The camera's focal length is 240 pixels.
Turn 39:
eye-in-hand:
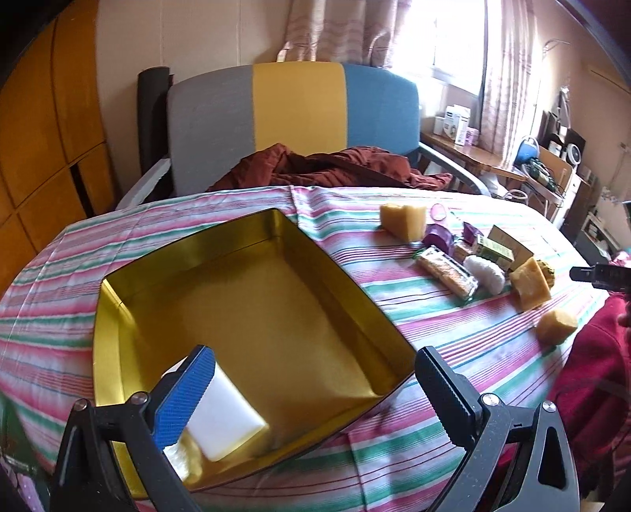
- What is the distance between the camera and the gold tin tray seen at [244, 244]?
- The distance between the lens and the gold tin tray seen at [244, 244] is 343 millimetres.
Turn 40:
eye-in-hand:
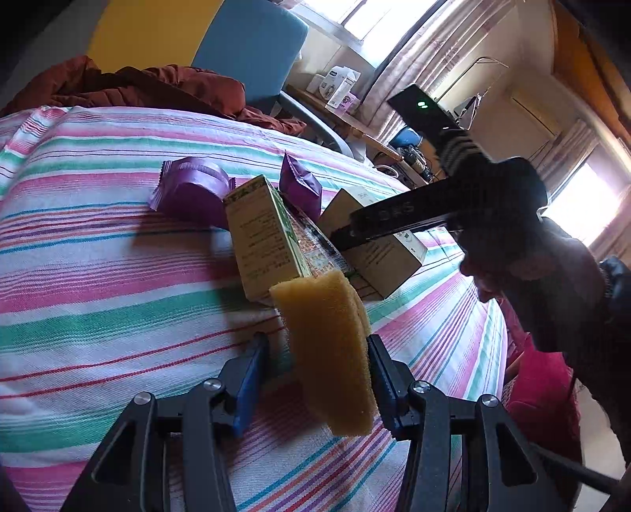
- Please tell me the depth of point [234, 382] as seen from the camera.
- Looking through the camera, point [234, 382] is about 76 millimetres away.
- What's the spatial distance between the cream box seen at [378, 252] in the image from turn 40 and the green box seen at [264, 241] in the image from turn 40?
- The segment joining the cream box seen at [378, 252] in the image from turn 40 and the green box seen at [264, 241] in the image from turn 40 has a length of 110 millimetres.
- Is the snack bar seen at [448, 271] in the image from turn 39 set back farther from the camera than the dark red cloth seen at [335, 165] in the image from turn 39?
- no
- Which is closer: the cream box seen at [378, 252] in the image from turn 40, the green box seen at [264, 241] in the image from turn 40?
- For the cream box seen at [378, 252] in the image from turn 40 versus the green box seen at [264, 241] in the image from turn 40, closer to the camera is the green box.
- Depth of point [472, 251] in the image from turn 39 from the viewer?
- The distance from the camera to point [472, 251] in the image from turn 39 comes out to 337 millimetres.
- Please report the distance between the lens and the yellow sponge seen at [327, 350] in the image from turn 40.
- In camera coordinates, the yellow sponge seen at [327, 350] in the image from turn 40 has a depth of 95 millimetres.
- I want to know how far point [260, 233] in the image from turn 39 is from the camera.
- Point [260, 233] in the image from turn 39 has a depth from the camera of 342 millimetres.
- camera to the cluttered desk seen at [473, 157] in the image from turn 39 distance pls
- Looking through the camera, the cluttered desk seen at [473, 157] in the image from turn 39 is about 888 millimetres away.
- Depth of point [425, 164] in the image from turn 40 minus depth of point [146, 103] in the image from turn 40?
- The depth of point [425, 164] in the image from turn 40 minus the depth of point [146, 103] in the image from turn 40 comes out to 1340 millimetres.
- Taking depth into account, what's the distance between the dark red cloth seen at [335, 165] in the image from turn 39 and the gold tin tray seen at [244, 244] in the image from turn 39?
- The distance of the dark red cloth seen at [335, 165] in the image from turn 39 from the gold tin tray seen at [244, 244] in the image from turn 39 is about 391 millimetres.
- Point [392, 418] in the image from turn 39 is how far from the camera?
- The camera is separated from point [392, 418] in the image from turn 39 by 187 millimetres.
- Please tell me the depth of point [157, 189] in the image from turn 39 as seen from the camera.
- From where the picture was taken, point [157, 189] in the image from turn 39 is about 861 millimetres away.
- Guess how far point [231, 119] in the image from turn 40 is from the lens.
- Point [231, 119] in the image from turn 40 is at a depth of 324 millimetres.
